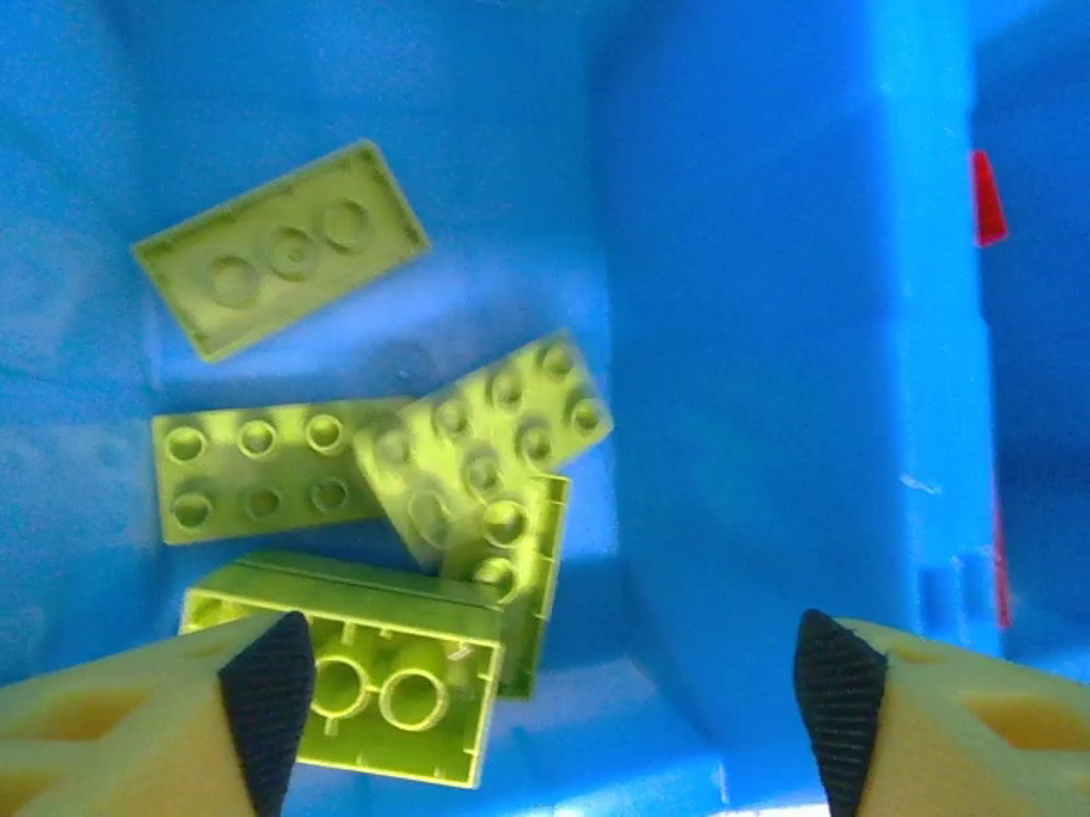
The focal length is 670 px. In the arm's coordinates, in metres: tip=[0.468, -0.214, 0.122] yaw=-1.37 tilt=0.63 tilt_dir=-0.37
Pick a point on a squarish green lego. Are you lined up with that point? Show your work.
Squarish green lego: pixel (513, 557)
Going straight down, the gripper lands at: (444, 558)
Error right in the picture ≈ 0.017 m
Error up in the picture ≈ 0.000 m
Picture right, in the arm's axes = (cos(yaw), sin(yaw)) = (cos(-1.37), sin(-1.37)) = (0.199, -0.980)
Picture up, in the arm's axes = (-sin(yaw), cos(yaw)) = (0.980, 0.199)
Move = error right · picture right + error up · picture up = 0.017 · (0.199, -0.980) + 0.000 · (0.980, 0.199) = (0.003, -0.017) m
Target = tip + move = (0.468, -0.214) + (0.003, -0.017) = (0.471, -0.231) m
Distance to move = √(0.003² + (-0.017)²) = 0.017 m
Lined up (within 0.02 m)? 0.017 < 0.02, so yes
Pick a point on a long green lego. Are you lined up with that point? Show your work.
Long green lego: pixel (251, 264)
Going straight down, the gripper lands at: (444, 558)
Error right in the picture ≈ -0.047 m
Error up in the picture ≈ 0.072 m
Picture right, in the arm's axes = (cos(yaw), sin(yaw)) = (cos(-1.37), sin(-1.37)) = (0.199, -0.980)
Picture up, in the arm's axes = (-sin(yaw), cos(yaw)) = (0.980, 0.199)
Move = error right · picture right + error up · picture up = -0.047 · (0.199, -0.980) + 0.072 · (0.980, 0.199) = (0.061, 0.060) m
Target = tip + move = (0.468, -0.214) + (0.061, 0.060) = (0.529, -0.154) m
Distance to move = √(0.061² + 0.060²) = 0.086 m
Lined up (within 0.02 m)? 0.086 ≥ 0.02, so no
